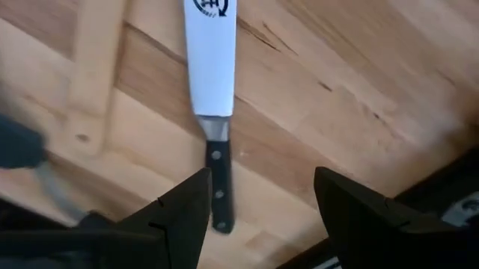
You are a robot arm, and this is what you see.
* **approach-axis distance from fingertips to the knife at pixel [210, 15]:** 37 millimeters
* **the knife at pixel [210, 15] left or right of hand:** left
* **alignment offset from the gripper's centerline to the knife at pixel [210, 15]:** left 27 millimeters; up 69 millimeters
